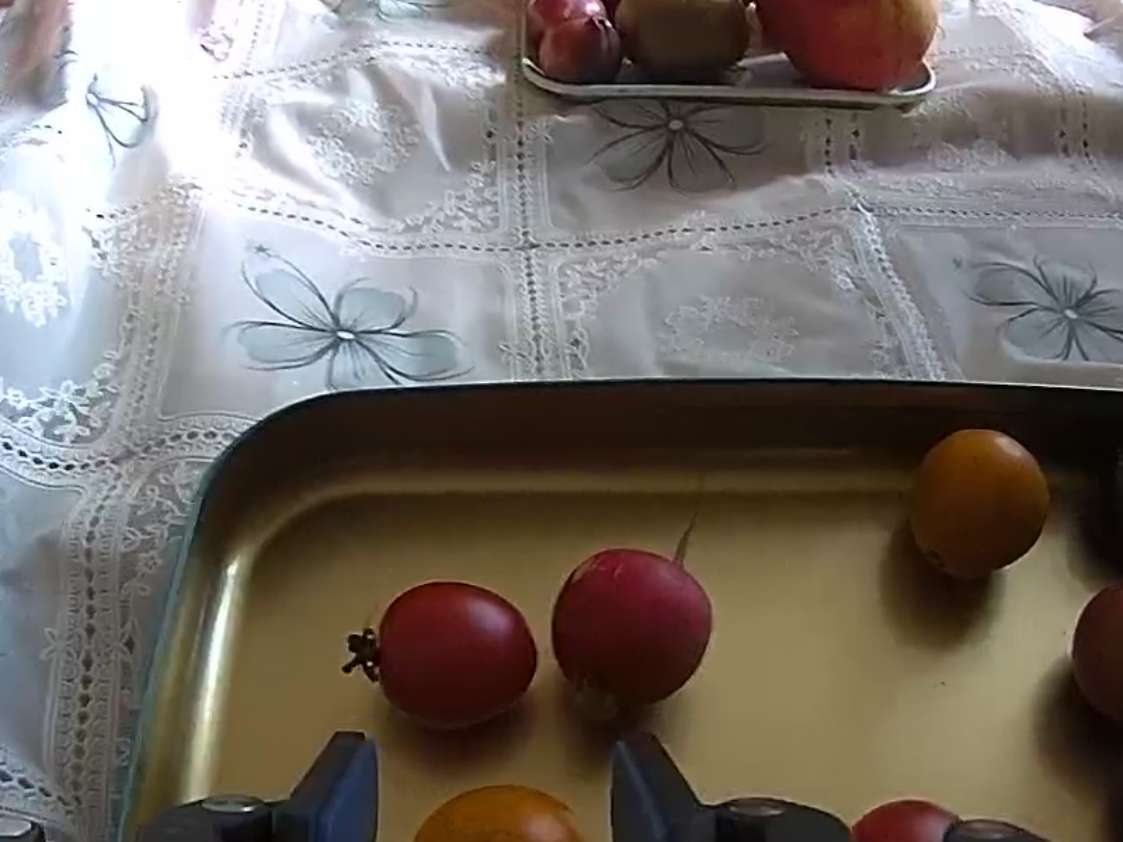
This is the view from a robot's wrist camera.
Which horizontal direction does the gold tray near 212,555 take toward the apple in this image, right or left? right
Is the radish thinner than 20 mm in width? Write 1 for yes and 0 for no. 0
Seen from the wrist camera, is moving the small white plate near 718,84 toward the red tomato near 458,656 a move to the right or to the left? left
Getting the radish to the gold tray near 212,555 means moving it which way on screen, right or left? left
